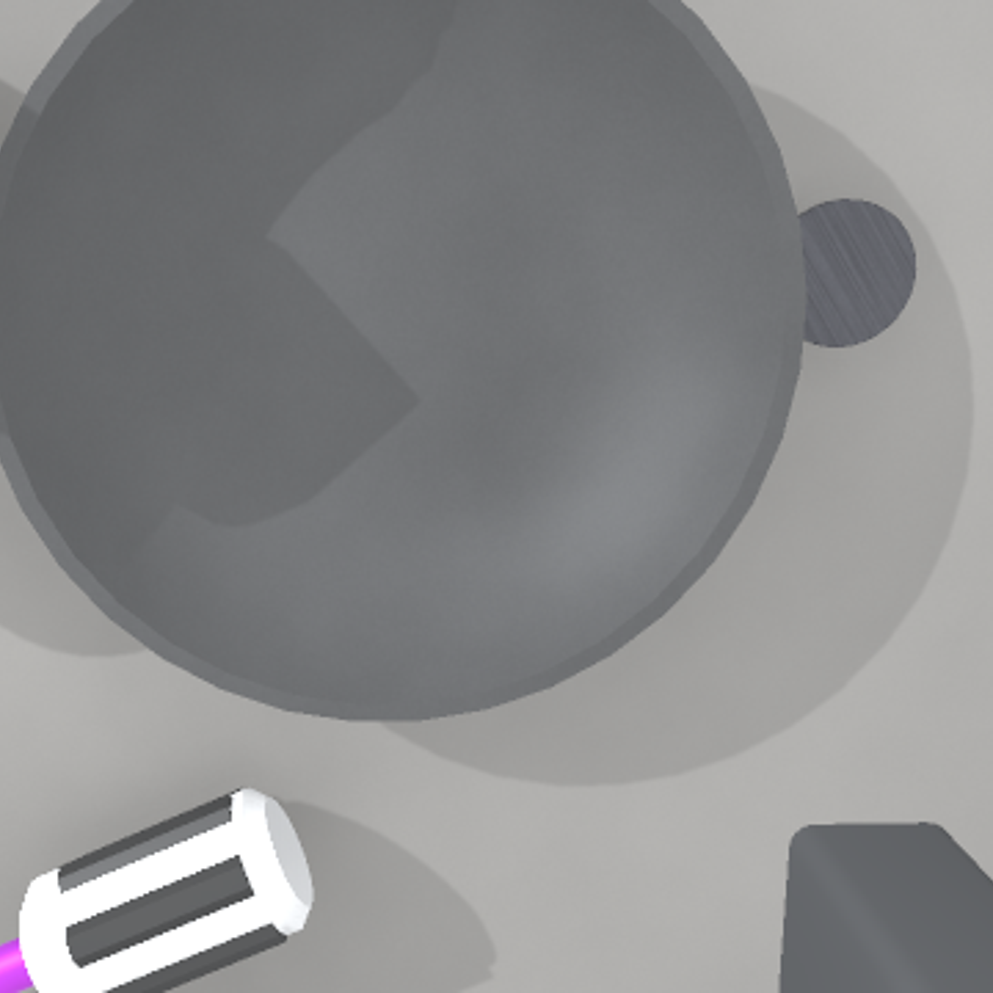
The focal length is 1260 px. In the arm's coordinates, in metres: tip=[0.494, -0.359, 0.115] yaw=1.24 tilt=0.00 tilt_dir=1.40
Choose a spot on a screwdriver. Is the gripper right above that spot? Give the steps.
Screwdriver: pixel (153, 908)
Going straight down, the gripper lands at: (283, 520)
Gap right in the picture ≈ -0.023 m
Gap up in the picture ≈ -0.061 m
Picture right, in the arm's axes = (cos(yaw), sin(yaw)) = (cos(1.24), sin(1.24)) = (0.325, 0.946)
Picture up, in the arm's axes = (-sin(yaw), cos(yaw)) = (-0.946, 0.325)
Move = gap right × picture right + gap up × picture up = -0.023 × (0.325, 0.946) + (-0.061) × (-0.946, 0.325) = (0.050, -0.042) m
New position = tip + move = (0.494, -0.359) + (0.050, -0.042) = (0.544, -0.401) m
Distance to move = √(0.050² + (-0.042)²) = 0.065 m
Lined up (within 0.02 m)? 0.065 ≥ 0.02, so no
